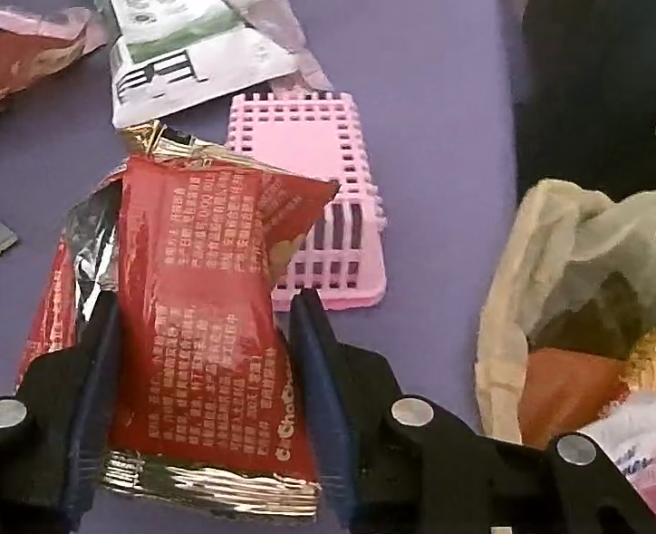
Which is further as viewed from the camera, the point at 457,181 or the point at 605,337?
the point at 605,337

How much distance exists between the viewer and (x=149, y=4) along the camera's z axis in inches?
9.88

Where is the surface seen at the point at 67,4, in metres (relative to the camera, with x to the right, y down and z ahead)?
(-0.161, -0.165, 0.297)

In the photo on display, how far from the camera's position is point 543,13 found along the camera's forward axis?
24.63 inches

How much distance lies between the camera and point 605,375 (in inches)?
9.34

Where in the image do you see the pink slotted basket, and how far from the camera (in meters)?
[297,142], 0.188 meters

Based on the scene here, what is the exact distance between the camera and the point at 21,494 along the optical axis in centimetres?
6.2

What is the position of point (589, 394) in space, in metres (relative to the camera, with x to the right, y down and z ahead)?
(0.121, 0.062, 0.234)

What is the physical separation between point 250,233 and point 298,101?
106 millimetres

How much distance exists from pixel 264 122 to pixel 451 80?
124mm

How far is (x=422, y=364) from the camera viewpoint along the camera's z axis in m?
0.182

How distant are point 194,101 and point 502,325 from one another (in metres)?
0.155

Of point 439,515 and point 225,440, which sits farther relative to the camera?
point 225,440

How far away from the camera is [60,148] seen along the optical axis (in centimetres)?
22.7

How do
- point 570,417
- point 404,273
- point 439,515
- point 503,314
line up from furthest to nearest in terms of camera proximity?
point 570,417, point 404,273, point 503,314, point 439,515

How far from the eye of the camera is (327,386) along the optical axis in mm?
94

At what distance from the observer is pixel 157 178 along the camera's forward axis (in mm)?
115

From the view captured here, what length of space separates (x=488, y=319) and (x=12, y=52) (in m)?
0.232

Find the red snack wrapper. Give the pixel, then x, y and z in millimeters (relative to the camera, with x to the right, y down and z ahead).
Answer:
[197,330], at (-25, 13, 106)
